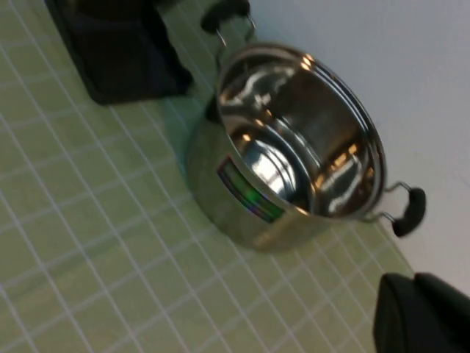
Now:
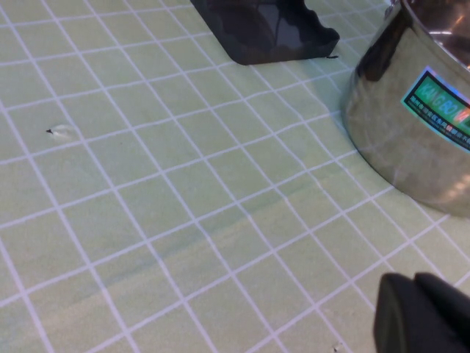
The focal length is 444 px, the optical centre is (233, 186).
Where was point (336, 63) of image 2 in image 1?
[190, 102]
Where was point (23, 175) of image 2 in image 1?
out of view
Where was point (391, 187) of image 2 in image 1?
[215, 228]
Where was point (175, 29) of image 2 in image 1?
[41, 68]
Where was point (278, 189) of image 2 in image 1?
[118, 233]
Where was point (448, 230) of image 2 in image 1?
[251, 263]
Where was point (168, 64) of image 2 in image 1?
[30, 108]
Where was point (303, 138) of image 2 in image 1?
[148, 183]
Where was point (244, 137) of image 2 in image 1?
[93, 184]
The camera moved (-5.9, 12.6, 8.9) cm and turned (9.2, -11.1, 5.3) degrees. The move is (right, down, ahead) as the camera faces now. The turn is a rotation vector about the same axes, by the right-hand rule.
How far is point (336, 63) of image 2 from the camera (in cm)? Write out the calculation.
Match in image 1: (190, 102)
Lens distortion: small
Without the rotation = (190, 102) rotated by (-9.2, 11.1, -5.3) degrees = (272, 175)
Parallax in y = 175 - 63 = 112 px
Pixels from centre = 175 - 186 = -11 px
Depth = (focal length * move down - pixels from centre * move ahead) / parallax = (444 * 12.6 - (-11) * 8.9) / 112 = (5594.4 - (-97.9)) / 112 = 5692.3 / 112 = 50.8 cm
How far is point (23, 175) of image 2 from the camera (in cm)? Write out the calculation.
Match in image 1: out of view, so can't triangulate
Depth by eye ≈ 30.2 cm
